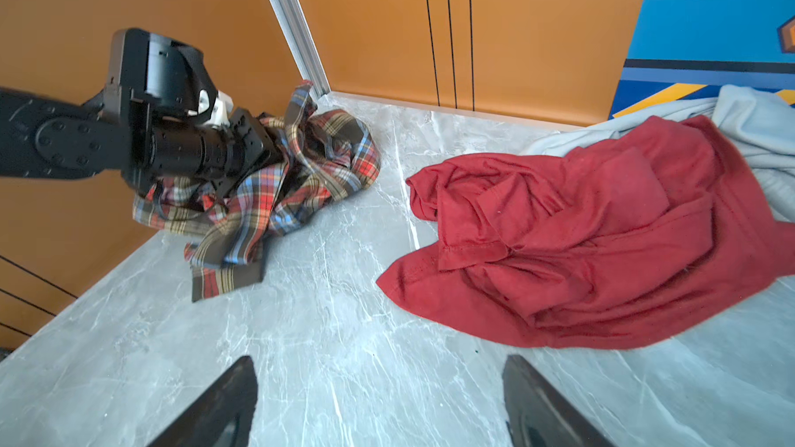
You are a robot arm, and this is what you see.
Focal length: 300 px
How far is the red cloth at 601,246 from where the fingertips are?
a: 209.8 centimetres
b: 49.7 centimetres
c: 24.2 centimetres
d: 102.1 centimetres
c
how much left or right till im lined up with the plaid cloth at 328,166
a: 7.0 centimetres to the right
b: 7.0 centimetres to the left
b
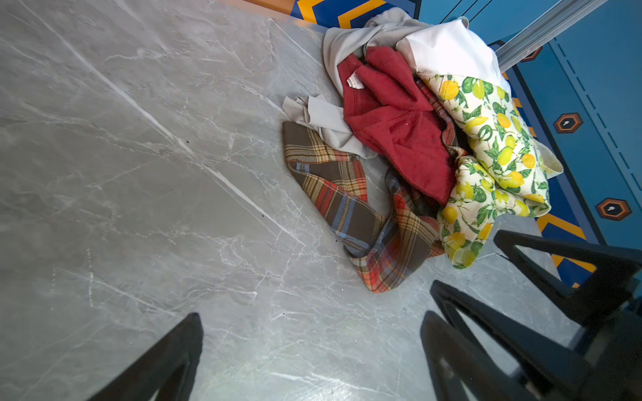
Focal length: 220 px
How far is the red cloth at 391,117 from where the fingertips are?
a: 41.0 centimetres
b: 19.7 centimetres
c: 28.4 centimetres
c
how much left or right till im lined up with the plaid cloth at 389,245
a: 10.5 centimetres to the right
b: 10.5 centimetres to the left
a
